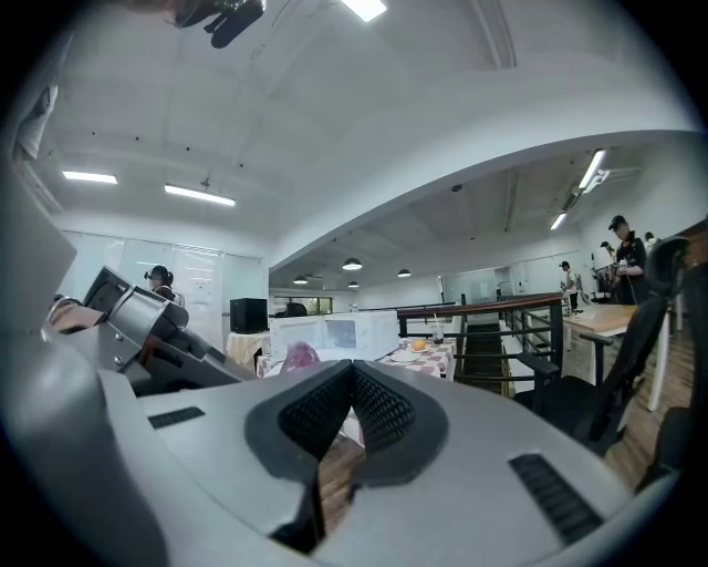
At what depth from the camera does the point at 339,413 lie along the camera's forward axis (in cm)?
8.9

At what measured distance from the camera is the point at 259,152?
7.368 ft

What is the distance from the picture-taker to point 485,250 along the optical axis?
466.8 cm

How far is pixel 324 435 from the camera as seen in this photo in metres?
0.07

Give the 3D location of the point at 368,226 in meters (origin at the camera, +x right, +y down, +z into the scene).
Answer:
(0.332, -1.454, 4.283)

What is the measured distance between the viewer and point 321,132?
81.77 inches

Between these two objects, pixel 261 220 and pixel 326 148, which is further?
pixel 261 220

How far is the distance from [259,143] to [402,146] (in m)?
2.32

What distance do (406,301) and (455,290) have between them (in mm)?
1915

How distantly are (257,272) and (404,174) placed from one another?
3682 mm

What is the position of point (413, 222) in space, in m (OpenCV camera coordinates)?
(1.500, -1.571, 4.156)

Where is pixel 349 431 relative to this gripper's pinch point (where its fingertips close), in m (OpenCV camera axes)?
(-0.018, 0.450, 0.344)

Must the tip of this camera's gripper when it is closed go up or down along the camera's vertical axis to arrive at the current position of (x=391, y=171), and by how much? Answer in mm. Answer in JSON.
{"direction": "up", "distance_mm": 1306}

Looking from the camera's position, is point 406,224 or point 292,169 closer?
point 292,169

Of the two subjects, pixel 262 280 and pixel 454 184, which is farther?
pixel 262 280

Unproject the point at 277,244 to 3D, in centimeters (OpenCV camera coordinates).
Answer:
(-192.4, -90.7, 379.2)

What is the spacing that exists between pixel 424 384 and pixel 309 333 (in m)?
1.06

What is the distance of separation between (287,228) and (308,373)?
12.816ft

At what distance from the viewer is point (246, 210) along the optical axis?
3487 millimetres

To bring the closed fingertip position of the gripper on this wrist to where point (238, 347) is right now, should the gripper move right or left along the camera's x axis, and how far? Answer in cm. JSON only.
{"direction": "left", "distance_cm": 142.2}

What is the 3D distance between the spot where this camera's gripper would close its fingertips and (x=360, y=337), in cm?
81.1

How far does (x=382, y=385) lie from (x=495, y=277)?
22.367ft

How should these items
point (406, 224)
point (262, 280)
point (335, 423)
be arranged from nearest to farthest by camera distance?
point (335, 423)
point (262, 280)
point (406, 224)

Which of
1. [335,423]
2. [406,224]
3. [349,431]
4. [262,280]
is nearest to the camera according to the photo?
[335,423]

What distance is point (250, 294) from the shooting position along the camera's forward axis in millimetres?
3511

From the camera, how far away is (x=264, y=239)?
3851mm

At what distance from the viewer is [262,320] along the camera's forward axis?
2.20 meters
